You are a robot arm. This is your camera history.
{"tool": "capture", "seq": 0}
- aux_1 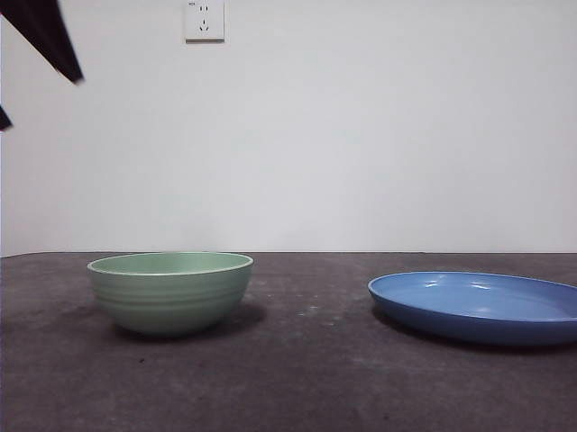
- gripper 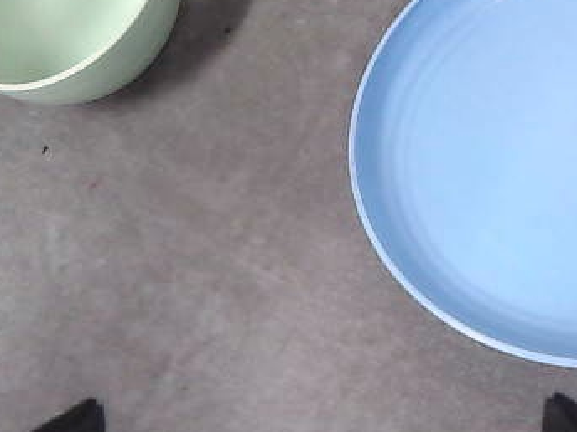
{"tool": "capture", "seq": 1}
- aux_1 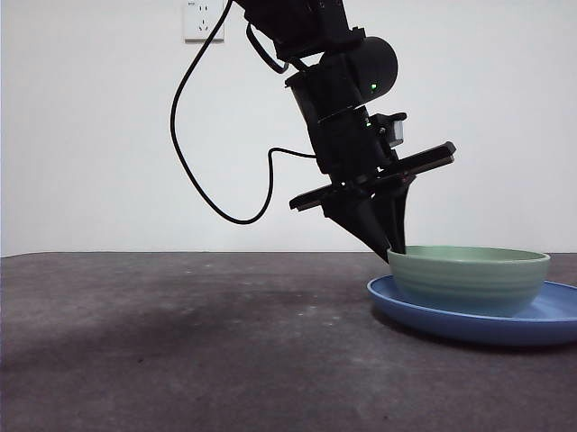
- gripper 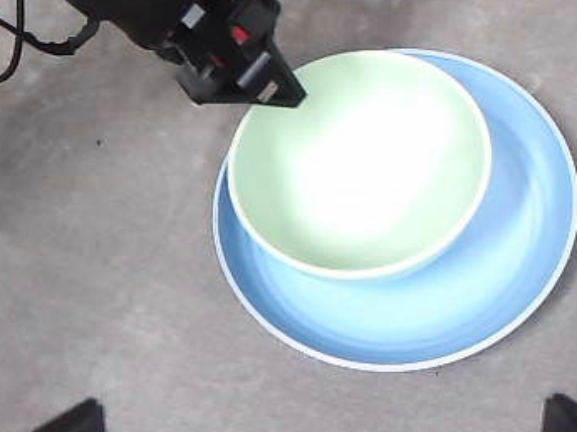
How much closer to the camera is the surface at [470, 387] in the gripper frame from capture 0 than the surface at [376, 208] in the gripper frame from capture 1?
12.3 cm
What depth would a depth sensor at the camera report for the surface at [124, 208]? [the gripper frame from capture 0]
39.8 cm
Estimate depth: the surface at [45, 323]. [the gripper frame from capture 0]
39.0 cm
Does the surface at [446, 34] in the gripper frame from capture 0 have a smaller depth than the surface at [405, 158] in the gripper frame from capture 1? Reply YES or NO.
YES
